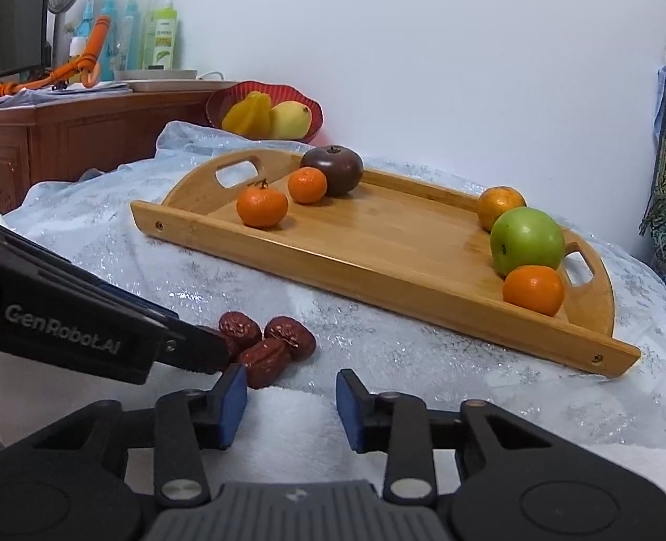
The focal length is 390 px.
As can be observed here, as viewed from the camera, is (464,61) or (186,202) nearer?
(186,202)

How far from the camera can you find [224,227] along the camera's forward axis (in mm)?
252

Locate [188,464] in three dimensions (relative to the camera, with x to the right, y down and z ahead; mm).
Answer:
(-26, 35, 61)

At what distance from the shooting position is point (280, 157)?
44.9 cm

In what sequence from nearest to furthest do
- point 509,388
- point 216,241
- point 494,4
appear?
point 509,388
point 216,241
point 494,4

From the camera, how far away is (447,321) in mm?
227

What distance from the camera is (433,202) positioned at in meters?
0.438

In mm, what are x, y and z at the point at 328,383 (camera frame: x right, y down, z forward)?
(-2, 55, 187)

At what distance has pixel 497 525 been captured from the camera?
0.046 metres

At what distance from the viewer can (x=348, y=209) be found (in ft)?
1.202

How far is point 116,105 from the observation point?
0.479 m

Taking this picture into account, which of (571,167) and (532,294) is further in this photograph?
(571,167)

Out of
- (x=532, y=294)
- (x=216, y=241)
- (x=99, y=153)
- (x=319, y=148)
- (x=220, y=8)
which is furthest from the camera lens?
(x=220, y=8)

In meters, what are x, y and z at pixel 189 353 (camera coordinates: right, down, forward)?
(-0.055, 0.032, 0.141)

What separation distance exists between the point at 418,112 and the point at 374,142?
0.114 metres

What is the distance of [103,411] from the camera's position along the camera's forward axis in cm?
7.5

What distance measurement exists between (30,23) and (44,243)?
0.685 meters

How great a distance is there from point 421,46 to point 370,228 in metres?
0.548

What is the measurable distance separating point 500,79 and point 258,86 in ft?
1.606

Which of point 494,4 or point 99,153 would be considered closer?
point 99,153

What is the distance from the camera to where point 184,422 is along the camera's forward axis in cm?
7.6

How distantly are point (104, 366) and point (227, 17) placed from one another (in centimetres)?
92.5

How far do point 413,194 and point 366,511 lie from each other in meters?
0.426
